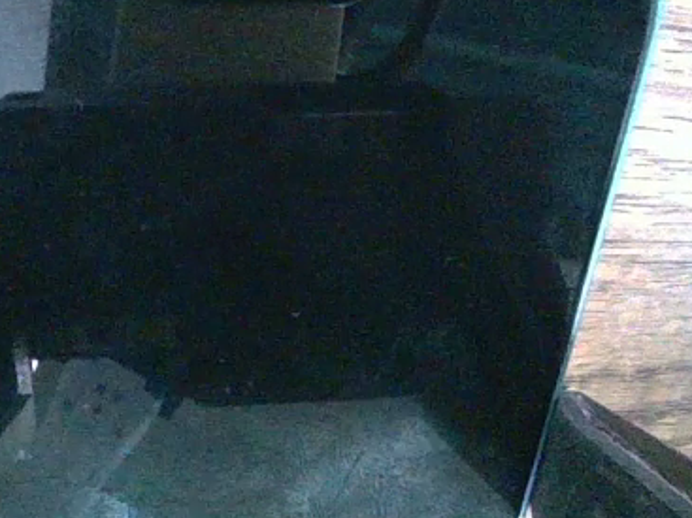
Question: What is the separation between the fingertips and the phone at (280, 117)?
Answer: 0.045 meters

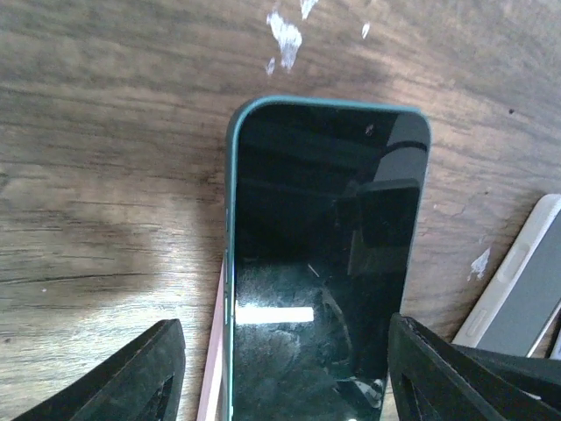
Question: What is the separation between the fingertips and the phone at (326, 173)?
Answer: 0.048 meters

